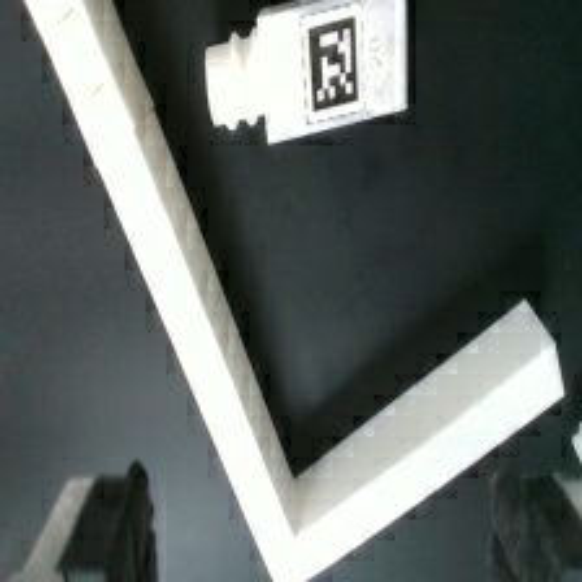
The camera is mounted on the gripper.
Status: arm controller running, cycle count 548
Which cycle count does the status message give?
548 cycles
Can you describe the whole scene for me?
A white piece with two straight arms meeting at a corner lies on a dark, smooth surface. Above it is a white part with a threaded-looking end and a square black-and-white marker on its face. Blurry dark and pale gripper fingers poke in at the bottom left and bottom right.
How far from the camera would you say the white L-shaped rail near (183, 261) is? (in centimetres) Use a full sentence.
The range from the camera to the white L-shaped rail near (183, 261) is 19.8 cm.
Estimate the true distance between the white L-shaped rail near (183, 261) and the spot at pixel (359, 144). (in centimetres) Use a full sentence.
The 3D distance between the white L-shaped rail near (183, 261) and the spot at pixel (359, 144) comes to 9.7 cm.
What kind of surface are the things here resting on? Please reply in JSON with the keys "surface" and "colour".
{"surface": "smooth, flat surface", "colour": "dark grey to black"}
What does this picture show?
It shows a white L-shaped piece and a white part with a square black-and-white marker on a dark surface, with gripper fingers at the lower edge.
